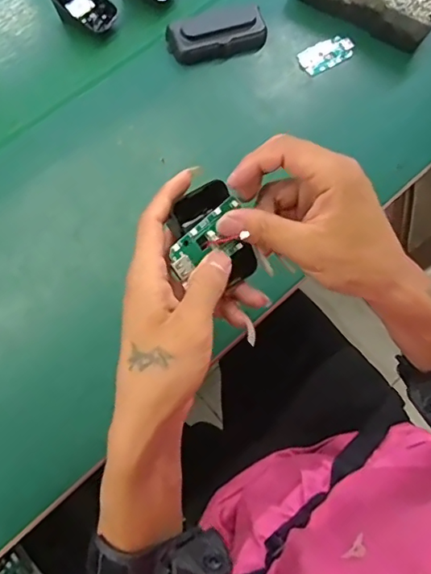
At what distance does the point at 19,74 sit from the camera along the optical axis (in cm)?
51.3

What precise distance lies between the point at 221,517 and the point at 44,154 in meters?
0.429

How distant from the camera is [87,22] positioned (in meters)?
0.526

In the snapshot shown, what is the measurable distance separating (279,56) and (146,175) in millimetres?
212

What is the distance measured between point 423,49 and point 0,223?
19.78 inches

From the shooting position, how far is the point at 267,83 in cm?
55.2

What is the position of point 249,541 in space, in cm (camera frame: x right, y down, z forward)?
(3.1, 24.7, 52.1)

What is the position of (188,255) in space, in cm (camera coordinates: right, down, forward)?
(-1.7, -2.1, 31.5)

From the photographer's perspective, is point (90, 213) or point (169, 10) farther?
point (169, 10)

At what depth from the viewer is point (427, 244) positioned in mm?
1159

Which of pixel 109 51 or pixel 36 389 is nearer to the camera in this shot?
pixel 36 389

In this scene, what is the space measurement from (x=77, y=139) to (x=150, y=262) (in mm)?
253

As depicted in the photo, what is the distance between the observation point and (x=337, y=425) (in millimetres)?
700

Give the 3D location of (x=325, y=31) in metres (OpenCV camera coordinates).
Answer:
(0.127, -0.297, 0.562)

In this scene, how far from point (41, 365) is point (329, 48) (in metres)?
0.454

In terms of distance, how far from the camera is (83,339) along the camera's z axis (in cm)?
46.6

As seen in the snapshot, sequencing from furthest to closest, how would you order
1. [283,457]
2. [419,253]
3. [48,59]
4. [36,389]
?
[419,253], [283,457], [48,59], [36,389]

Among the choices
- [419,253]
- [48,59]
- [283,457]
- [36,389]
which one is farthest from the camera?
[419,253]

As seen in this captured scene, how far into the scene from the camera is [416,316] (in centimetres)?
33.3

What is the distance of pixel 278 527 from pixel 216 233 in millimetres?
331

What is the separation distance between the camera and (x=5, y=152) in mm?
485

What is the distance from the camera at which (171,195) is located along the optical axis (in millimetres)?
317
